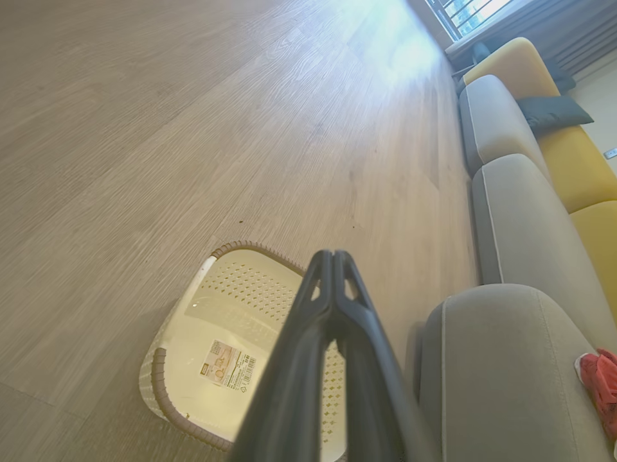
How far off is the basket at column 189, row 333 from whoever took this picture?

0.488 meters

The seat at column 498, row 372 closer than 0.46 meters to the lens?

No

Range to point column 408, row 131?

1.482 meters

